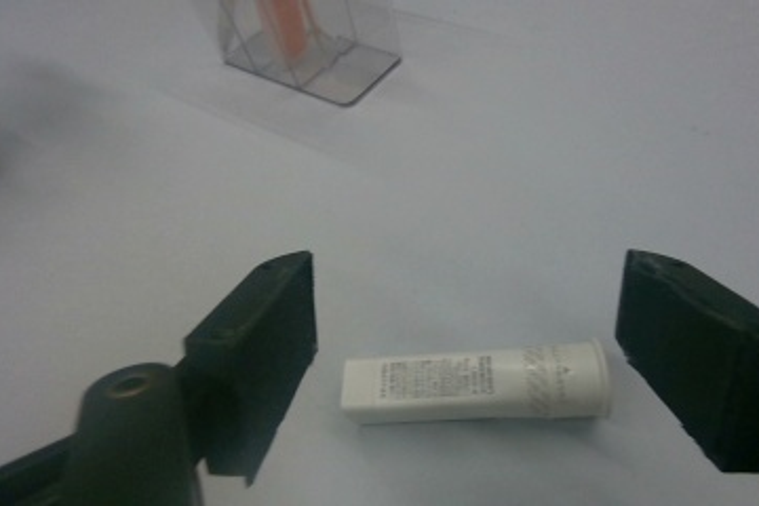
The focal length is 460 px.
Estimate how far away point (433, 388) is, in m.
0.152
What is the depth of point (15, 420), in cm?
19.1
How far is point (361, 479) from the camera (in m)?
0.159
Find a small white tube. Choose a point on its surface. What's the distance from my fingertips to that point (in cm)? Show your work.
Where the fingertips would meet: at (463, 279), depth ≈ 11.2 cm
Small white tube: at (538, 382), depth ≈ 14.6 cm
Ahead = object depth − fingertip depth = 14.6 − 11.2 = 3.4 cm
Right of the fingertips ≈ 2.7 cm
Down from the fingertips ≈ 3.5 cm
Total distance = √(ahead² + right² + down²) = √(3.4² + 2.7² + 3.5²) = 5.6 cm
